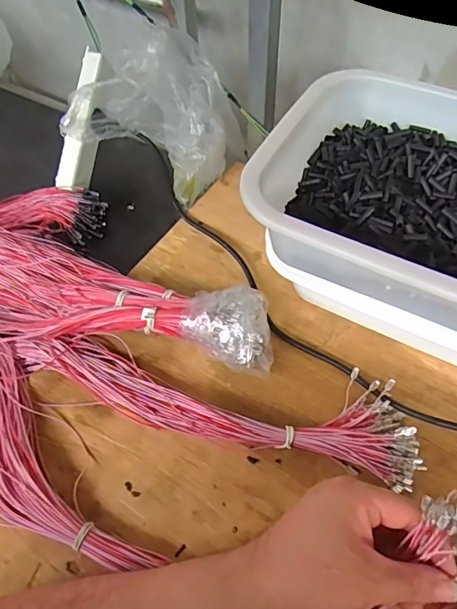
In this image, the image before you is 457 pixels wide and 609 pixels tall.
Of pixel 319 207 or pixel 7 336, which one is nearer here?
pixel 319 207

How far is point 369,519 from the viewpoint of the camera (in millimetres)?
310

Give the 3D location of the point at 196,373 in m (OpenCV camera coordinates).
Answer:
(-0.031, 0.068, 0.461)

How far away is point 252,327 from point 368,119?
0.807 feet

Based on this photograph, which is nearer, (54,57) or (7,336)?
(7,336)

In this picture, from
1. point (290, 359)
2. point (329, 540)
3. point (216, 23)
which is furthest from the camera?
point (216, 23)

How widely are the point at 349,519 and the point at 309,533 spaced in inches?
1.09

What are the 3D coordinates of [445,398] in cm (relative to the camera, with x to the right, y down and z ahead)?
(20.3, 8.8, 43.7)

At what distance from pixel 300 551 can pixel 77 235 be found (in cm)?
46.5

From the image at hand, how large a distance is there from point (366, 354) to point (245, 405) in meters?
0.13

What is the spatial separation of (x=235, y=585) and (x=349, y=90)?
1.432 feet

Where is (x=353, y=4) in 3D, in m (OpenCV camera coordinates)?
(0.133, -0.320, 0.499)

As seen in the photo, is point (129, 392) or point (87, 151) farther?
point (87, 151)

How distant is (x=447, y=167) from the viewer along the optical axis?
17.23 inches

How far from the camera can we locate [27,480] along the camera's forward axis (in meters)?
0.39

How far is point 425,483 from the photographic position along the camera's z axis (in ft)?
1.28

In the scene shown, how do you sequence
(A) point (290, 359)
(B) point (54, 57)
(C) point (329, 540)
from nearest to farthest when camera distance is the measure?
(C) point (329, 540), (A) point (290, 359), (B) point (54, 57)

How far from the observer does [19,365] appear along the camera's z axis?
478mm

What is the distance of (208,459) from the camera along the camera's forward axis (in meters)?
0.41

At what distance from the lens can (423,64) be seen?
19.93 inches

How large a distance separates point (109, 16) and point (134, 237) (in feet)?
1.11

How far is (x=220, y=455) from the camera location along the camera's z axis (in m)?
0.41

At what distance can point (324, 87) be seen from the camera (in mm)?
440
